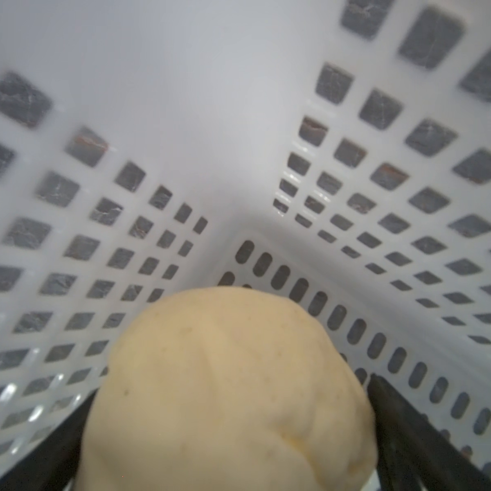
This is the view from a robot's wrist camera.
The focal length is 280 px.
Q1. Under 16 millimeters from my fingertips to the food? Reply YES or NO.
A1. NO.

